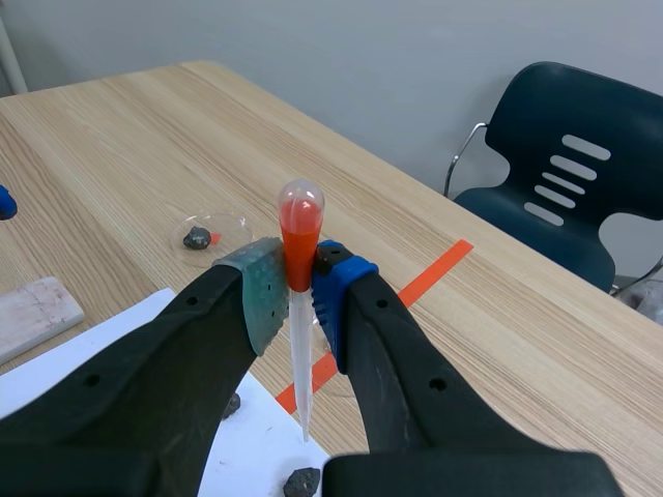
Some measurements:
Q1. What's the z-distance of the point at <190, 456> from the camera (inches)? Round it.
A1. 3 inches

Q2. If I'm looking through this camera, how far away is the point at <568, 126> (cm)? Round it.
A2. 92 centimeters

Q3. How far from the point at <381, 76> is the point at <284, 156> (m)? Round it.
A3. 0.60 meters

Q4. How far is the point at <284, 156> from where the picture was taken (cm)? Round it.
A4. 62 centimeters

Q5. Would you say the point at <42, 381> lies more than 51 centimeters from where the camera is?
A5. no

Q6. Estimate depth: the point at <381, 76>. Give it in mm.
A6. 1082 millimeters

